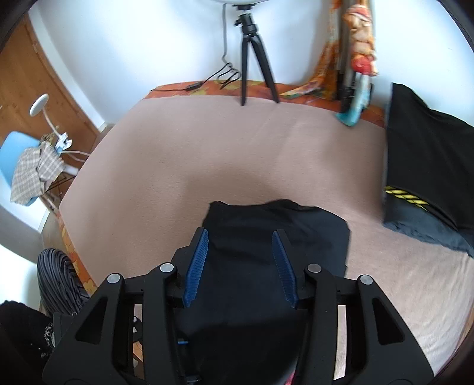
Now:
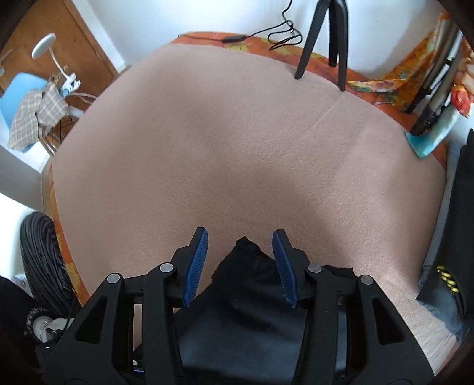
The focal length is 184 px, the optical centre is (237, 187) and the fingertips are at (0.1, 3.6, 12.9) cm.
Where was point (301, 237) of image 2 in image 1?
[260, 202]
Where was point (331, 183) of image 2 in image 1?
[275, 164]
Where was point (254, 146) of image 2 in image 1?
[217, 158]
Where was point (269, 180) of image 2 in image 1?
[231, 174]
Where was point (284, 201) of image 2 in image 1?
[243, 184]
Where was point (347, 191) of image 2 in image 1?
[289, 166]
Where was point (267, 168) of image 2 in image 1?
[228, 168]
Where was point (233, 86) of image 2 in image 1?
[198, 123]
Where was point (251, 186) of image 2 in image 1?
[220, 181]
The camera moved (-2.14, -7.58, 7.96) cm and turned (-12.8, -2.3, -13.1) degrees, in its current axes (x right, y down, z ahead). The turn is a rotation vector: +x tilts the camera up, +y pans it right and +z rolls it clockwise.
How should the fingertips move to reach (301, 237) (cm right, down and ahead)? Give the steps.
Match in image 1: (260, 202)
Lens distortion: small
Corrected for the turn = (260, 202) rotated by (12.8, 2.3, 13.1) degrees = (268, 167)
Parallax in y = 167 - 237 = -70 px
Pixels from centre = 167 - 187 = -20 px
Depth = (focal length * move down - pixels from centre * move ahead) / parallax = (184 * (-7.58) - (-20) * 7.96) / (-70) = (-1394.72 - (-159.2)) / (-70) = -1235.52 / (-70) = 17.7 cm
Right of the camera: about 6.6 cm
Down from the camera: about 5.2 cm
From the fingertips = (right, down, depth) - fingertips = (6.6, 5.2, 17.7) - (0.1, 3.6, 12.9) = (6.5, 1.6, 4.8) cm
Would the fingertips close on that exact spot? no
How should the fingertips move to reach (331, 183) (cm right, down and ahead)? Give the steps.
Match in image 1: (275, 164)
Lens distortion: small
Corrected for the turn = (275, 164) rotated by (12.8, 2.3, 13.1) degrees = (294, 131)
Parallax in y = 131 - 183 = -52 px
Pixels from centre = 131 - 187 = -56 px
Depth = (focal length * move down - pixels from centre * move ahead) / parallax = (184 * (-7.58) - (-56) * 7.96) / (-52) = (-1394.72 - (-445.76)) / (-52) = -948.96 / (-52) = 18.2 cm
Right of the camera: about 10.3 cm
Down from the camera: about -0.4 cm
From the fingertips = (right, down, depth) - fingertips = (10.3, -0.4, 18.2) - (0.1, 3.6, 12.9) = (10.2, -4.0, 5.3) cm
Would the fingertips close on that exact spot? no
